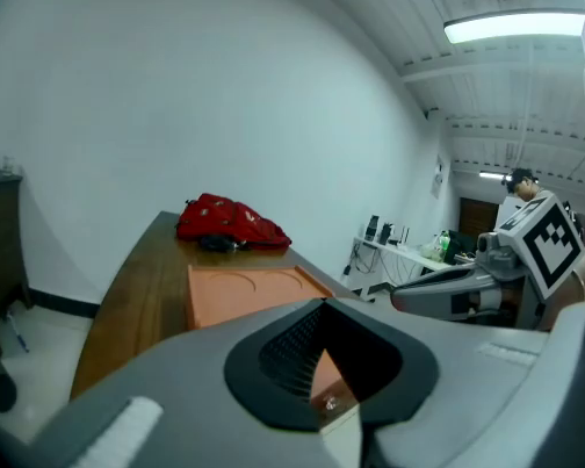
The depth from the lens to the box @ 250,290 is 297mm.
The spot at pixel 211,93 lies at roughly 711mm from the camera.
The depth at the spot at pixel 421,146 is 1877mm.
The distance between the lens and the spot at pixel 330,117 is 1078mm.
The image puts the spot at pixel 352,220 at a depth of 1503mm.
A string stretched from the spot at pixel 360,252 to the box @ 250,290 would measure 1514mm.
